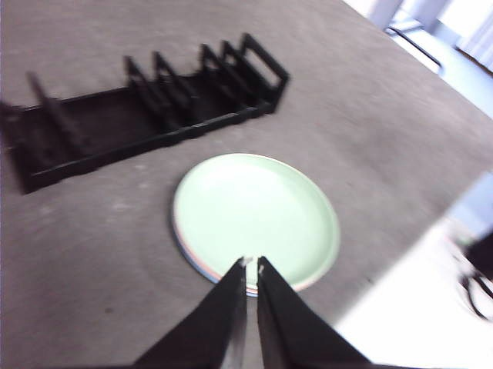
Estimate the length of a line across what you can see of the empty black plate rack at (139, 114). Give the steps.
True size: about 40.3 cm
Edge pixels: (6, 140), (269, 54)
Apparent size = sqrt((269 - 6)^2 + (140 - 54)^2) = 277 px
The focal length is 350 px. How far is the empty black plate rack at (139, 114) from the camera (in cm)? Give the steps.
Distance = focal length * true size / apparent size = 350 * 40.3 / 277 = 50.9 cm
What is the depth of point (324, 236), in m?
0.469
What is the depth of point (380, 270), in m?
0.483
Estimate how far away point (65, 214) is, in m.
0.401
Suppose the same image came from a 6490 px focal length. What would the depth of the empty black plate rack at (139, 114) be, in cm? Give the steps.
Distance = focal length * true size / apparent size = 6490 * 40.3 / 277 = 944.2 cm
